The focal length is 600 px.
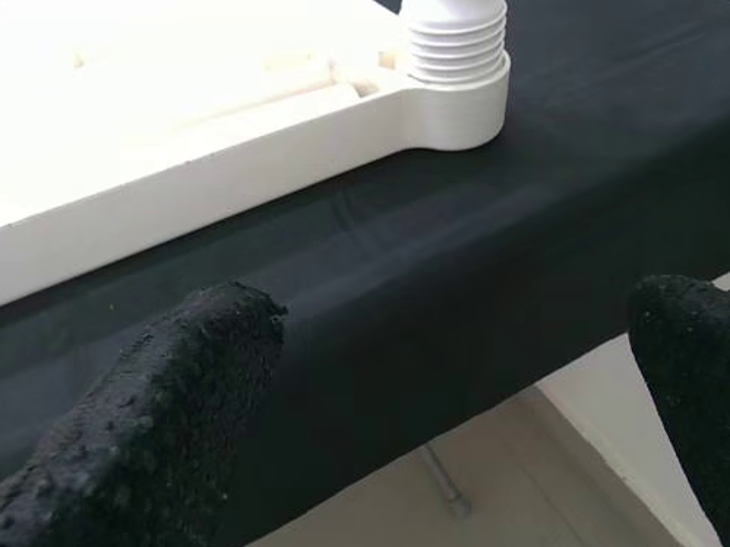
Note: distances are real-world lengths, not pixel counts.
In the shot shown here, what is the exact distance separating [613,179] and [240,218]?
15.4 cm

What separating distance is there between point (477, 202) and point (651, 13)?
223 millimetres

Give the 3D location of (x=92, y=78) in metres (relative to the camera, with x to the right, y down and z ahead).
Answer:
(-0.142, -0.103, 0.320)

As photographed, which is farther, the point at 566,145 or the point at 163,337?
the point at 566,145

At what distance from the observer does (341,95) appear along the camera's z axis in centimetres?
25.5

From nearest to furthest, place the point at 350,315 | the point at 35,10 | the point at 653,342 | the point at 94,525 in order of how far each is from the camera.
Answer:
1. the point at 94,525
2. the point at 653,342
3. the point at 350,315
4. the point at 35,10

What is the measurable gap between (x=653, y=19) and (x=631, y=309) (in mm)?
322

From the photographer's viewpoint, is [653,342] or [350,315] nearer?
[653,342]

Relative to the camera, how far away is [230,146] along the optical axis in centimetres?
23.1

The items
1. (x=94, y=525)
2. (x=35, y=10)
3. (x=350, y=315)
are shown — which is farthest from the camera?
(x=35, y=10)

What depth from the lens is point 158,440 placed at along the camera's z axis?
0.064 meters

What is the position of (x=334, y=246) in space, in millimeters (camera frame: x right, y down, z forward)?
(-11, -10, 229)

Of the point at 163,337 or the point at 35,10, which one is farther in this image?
the point at 35,10

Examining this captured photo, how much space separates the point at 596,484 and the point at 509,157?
72.7 cm

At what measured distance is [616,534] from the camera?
2.619ft

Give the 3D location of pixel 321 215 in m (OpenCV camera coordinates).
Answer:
(-0.017, -0.023, 0.243)

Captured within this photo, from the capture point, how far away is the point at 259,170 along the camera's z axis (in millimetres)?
242

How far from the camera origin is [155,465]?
0.209 feet

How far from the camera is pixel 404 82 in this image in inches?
9.74

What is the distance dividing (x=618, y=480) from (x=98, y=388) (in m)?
0.909

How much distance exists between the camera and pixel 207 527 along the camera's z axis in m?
0.078

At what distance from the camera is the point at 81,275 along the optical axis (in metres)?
0.234

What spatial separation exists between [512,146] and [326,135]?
0.083 meters
